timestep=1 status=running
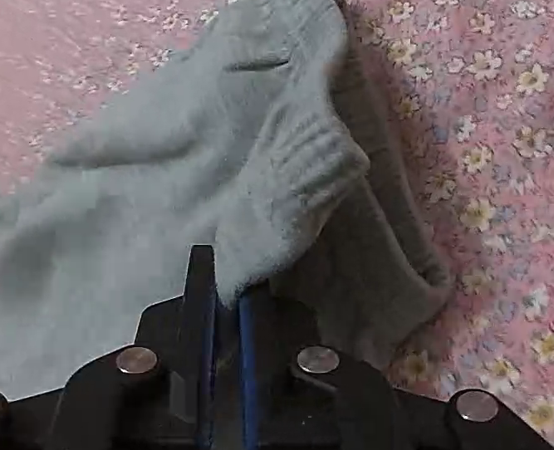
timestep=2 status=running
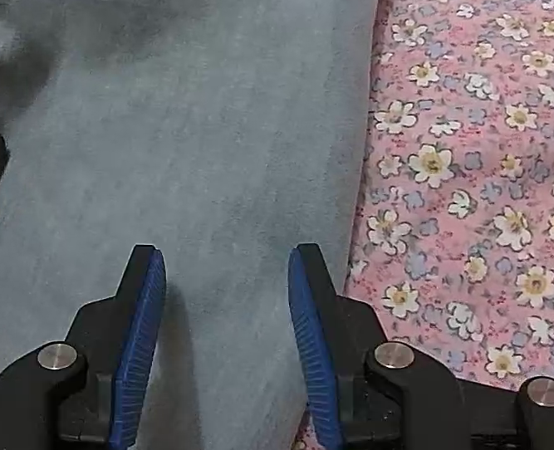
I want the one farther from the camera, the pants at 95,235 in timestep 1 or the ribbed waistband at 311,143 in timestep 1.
The pants
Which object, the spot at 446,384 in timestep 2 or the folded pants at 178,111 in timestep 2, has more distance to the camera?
The folded pants at 178,111 in timestep 2
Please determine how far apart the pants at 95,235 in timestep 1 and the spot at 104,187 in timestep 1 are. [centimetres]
About 2.3 cm
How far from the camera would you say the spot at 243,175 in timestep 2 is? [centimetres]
About 13.3 cm
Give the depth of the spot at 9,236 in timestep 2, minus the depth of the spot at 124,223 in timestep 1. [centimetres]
-8.0 cm
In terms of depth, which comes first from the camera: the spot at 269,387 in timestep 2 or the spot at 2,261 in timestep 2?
The spot at 269,387 in timestep 2
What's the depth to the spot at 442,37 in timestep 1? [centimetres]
About 16.4 cm
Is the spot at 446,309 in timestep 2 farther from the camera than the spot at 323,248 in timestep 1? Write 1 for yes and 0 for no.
0
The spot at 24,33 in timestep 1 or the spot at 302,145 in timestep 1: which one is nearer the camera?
The spot at 302,145 in timestep 1
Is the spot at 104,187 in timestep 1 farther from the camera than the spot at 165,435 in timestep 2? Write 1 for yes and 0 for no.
1
